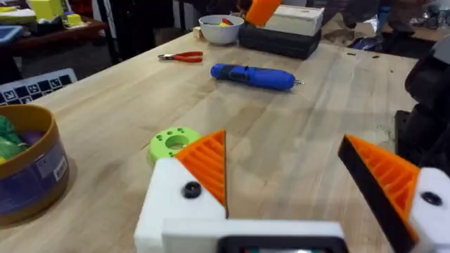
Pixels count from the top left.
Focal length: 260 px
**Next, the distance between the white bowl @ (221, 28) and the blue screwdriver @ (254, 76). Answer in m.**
I'd say 0.286 m.

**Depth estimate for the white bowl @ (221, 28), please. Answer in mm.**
Approximately 804 mm.

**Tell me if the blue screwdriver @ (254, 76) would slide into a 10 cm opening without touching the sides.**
yes

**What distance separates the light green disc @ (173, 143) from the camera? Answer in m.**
Roughly 0.436 m.

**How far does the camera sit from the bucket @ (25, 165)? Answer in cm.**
I'd say 28.5 cm.

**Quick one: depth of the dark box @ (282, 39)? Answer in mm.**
I'd say 776 mm.

